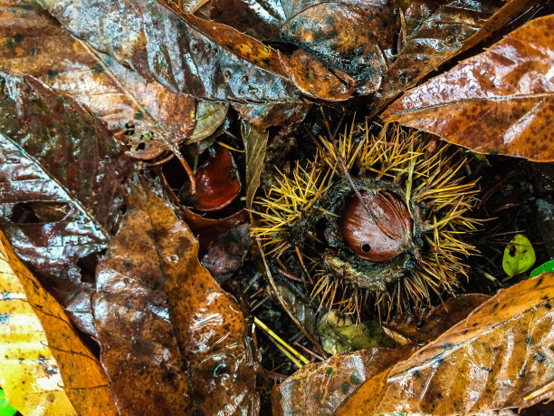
- Estimate depth: the brown chestnut nut at (377,225).
- 24.8 centimetres
- How far does the spot at (266,24) lie from the point of view of this shot?
- 25.6 centimetres
- Is the separation between the spiky chestnut burr at (374,217) and the camera under 10 centimetres? Reply YES or NO.
- NO
- Work out how far the brown chestnut nut at (377,225) is from the spiky chestnut burr at (374,217).
- 0.4 centimetres
- How much is the distance from the decaying leaf at (253,157) to the wet leaf at (433,319)?
- 8.3 centimetres
